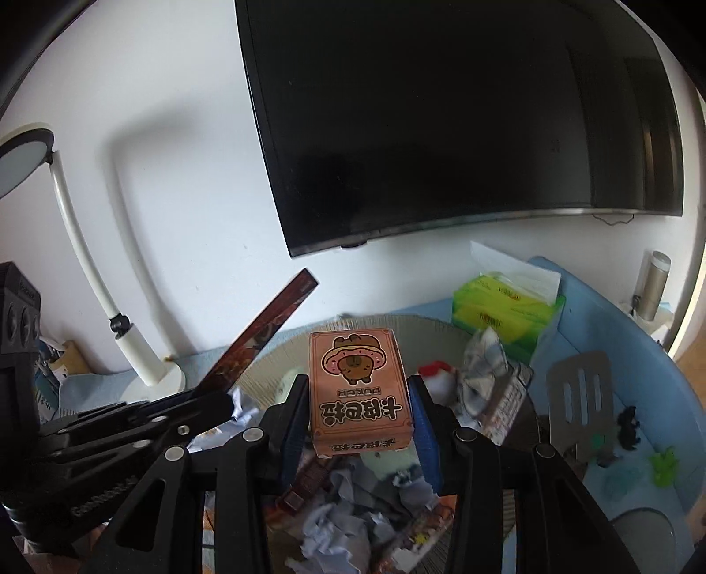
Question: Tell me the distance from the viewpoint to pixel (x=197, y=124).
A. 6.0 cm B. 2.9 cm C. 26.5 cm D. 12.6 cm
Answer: C. 26.5 cm

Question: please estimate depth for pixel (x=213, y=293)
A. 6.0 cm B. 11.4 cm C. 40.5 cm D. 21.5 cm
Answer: C. 40.5 cm

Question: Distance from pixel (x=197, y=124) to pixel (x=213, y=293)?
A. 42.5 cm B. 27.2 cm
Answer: B. 27.2 cm

